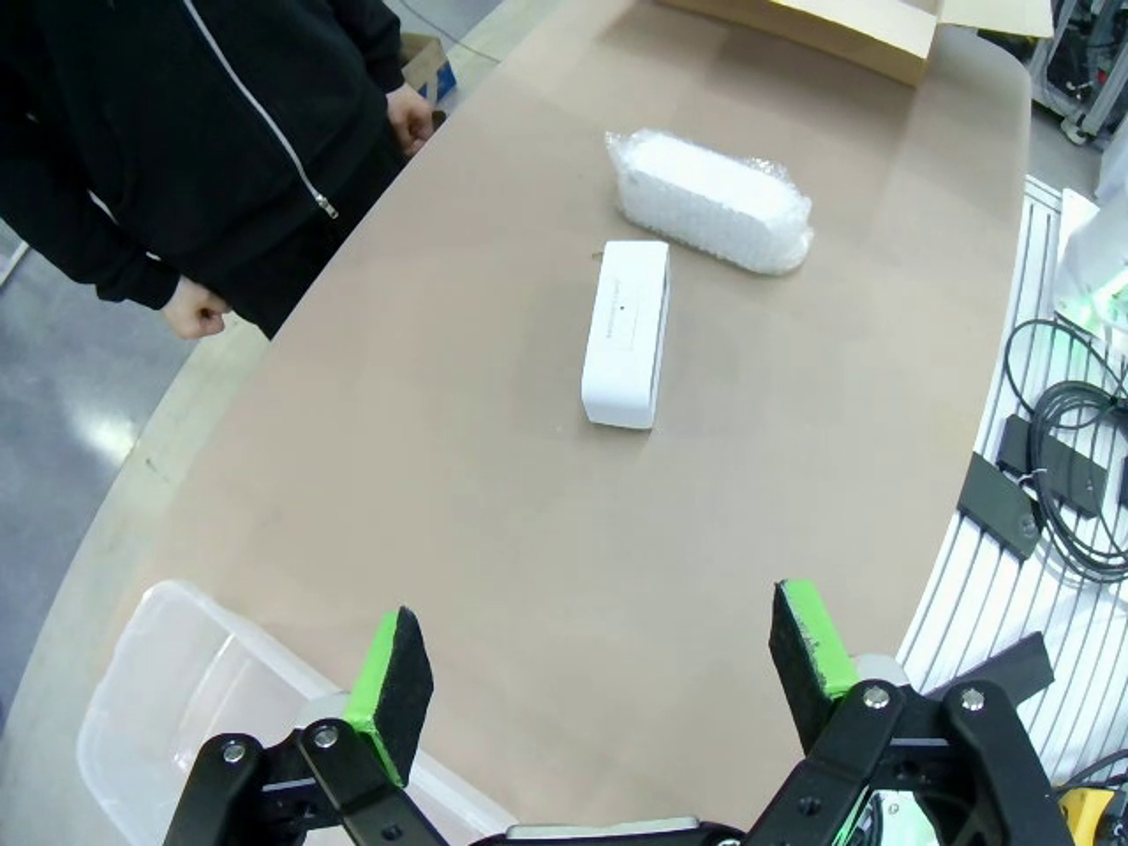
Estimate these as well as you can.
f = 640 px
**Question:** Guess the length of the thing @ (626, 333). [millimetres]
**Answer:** 140 millimetres.

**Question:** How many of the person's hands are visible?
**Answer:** Two hands

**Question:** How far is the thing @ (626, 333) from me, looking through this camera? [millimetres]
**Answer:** 438 millimetres.

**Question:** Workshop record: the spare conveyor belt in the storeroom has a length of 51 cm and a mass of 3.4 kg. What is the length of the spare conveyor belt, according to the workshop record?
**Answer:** The spare conveyor belt has a length of 51 cm.

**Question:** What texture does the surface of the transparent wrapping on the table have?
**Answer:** The wrapping has a bumpy, bubbled texture.

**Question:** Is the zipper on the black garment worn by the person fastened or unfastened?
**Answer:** Fastened

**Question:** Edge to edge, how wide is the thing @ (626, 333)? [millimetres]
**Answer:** 52 millimetres.

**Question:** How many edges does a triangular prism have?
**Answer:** Nine edges

